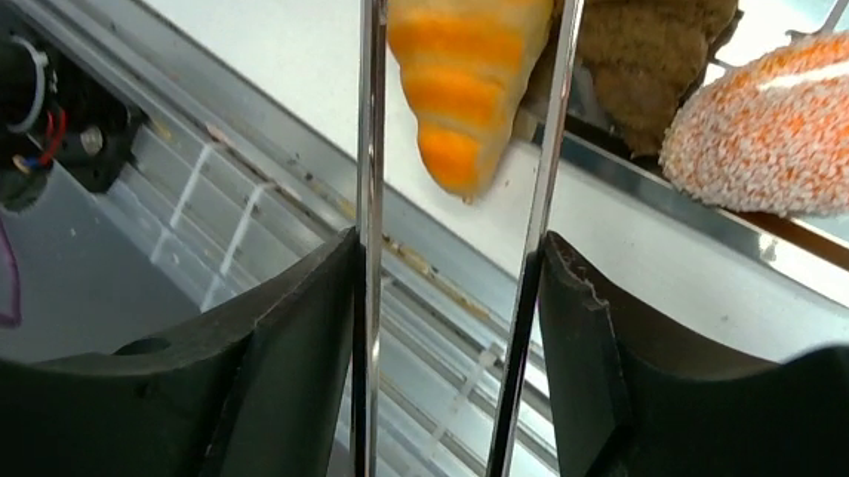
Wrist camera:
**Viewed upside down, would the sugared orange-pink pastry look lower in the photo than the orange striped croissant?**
no

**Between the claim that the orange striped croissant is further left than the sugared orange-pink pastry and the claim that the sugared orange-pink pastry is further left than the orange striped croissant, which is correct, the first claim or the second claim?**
the first claim

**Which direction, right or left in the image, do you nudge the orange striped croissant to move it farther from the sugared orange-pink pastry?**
left

